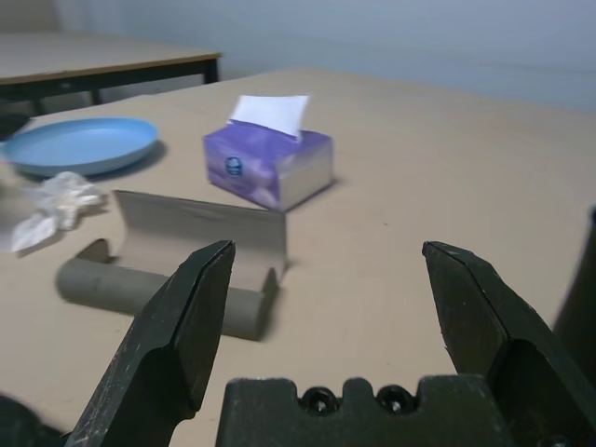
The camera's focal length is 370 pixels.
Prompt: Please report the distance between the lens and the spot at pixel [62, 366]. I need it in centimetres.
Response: Close to 21.7 centimetres.

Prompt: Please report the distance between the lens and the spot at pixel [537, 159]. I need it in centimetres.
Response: Close to 56.6 centimetres.

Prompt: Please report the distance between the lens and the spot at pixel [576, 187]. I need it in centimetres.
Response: Close to 48.2 centimetres.

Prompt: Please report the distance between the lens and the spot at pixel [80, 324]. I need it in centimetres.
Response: Close to 24.6 centimetres.

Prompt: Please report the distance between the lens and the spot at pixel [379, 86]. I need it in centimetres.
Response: Close to 102.9 centimetres.

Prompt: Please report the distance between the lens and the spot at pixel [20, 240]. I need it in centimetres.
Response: Close to 31.7 centimetres.

